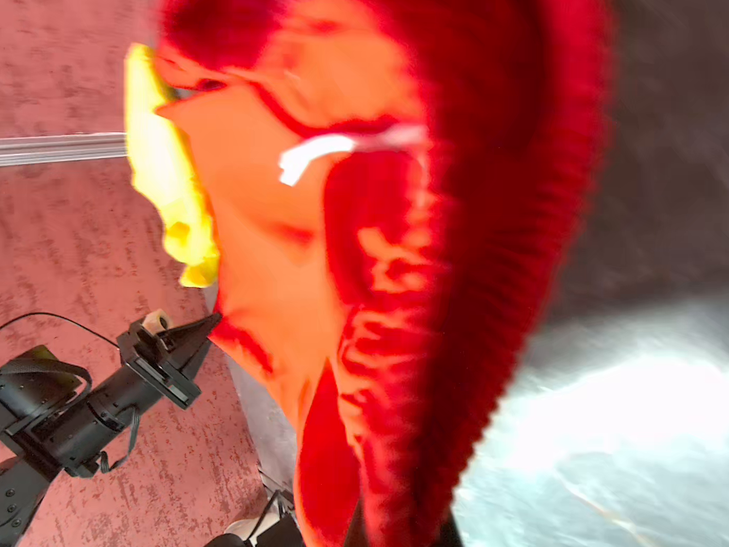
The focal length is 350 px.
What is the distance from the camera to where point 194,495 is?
74.9cm

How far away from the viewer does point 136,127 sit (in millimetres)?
579

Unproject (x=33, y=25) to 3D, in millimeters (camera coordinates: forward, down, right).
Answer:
(564, -343, -484)

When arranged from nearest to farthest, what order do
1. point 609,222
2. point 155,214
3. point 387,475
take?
point 387,475 → point 609,222 → point 155,214

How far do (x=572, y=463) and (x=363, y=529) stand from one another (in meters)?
0.109

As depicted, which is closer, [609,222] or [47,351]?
[609,222]

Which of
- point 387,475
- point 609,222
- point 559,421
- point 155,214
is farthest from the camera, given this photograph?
point 155,214

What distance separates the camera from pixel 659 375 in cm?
10.2

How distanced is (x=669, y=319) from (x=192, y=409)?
2.816ft

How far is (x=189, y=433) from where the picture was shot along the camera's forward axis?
0.772 metres

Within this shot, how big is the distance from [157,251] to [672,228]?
915 millimetres

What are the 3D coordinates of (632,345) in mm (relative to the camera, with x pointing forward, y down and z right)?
(106, 22, 86)

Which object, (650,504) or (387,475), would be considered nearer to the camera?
(387,475)

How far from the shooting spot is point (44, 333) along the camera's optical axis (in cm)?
71.3

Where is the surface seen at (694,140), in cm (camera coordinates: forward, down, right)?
(8.2, -3.1, 8.4)

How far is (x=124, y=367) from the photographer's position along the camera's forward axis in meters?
0.444

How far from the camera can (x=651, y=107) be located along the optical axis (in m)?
0.087

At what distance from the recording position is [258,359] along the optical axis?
1.343ft

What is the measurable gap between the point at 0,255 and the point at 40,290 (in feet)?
0.282

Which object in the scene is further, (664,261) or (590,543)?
(590,543)

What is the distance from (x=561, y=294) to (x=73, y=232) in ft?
3.040

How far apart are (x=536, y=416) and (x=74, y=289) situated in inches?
34.56

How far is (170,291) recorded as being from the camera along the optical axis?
82.4 cm
